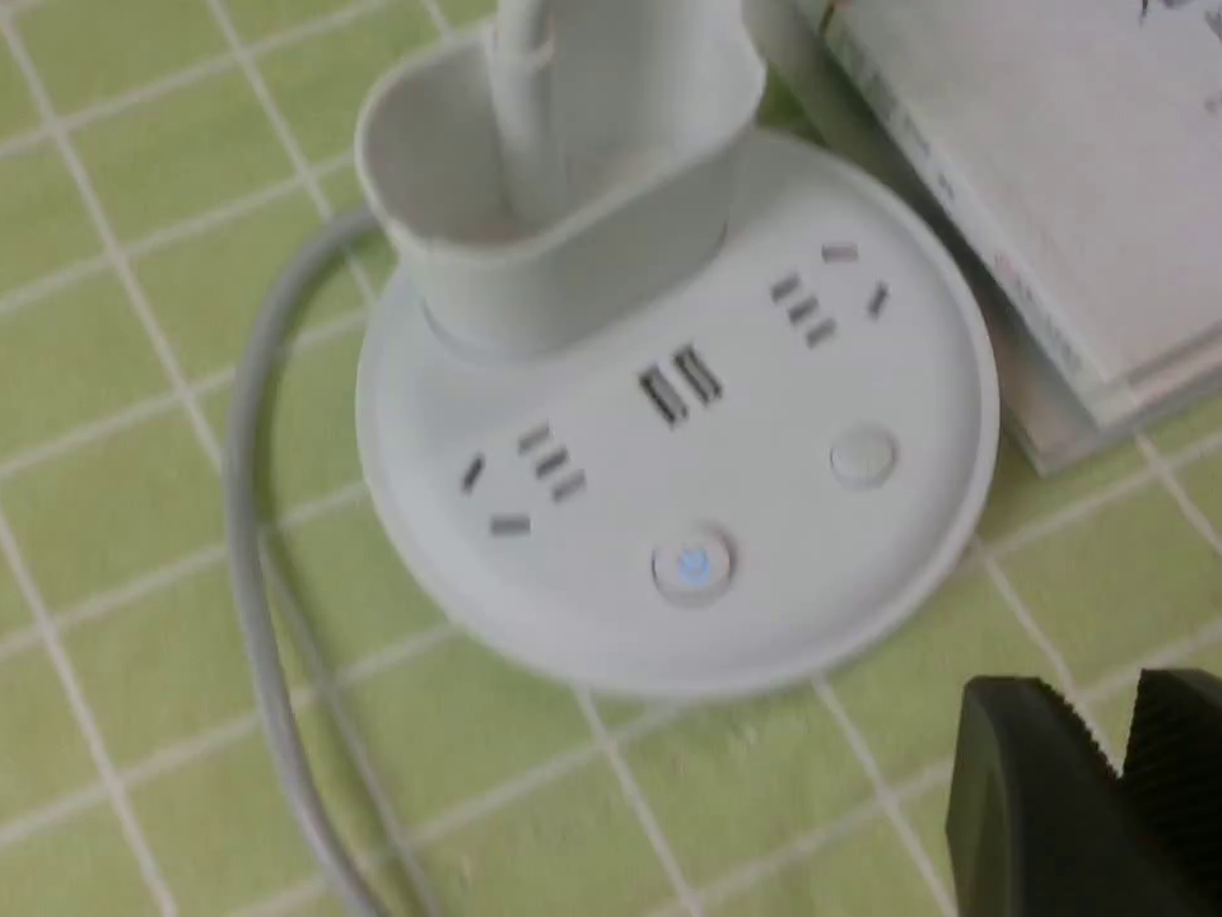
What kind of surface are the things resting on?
A green surface with a pale checked grid
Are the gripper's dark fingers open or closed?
The two fingers look closed or nearly closed, with only a narrow gap between them.
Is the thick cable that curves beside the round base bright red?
No, the thick cable is grey, not bright red.
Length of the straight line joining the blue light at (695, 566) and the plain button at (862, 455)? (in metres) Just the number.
0.041
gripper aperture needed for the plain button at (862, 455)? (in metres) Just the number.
0.013
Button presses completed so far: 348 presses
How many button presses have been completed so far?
348 presses
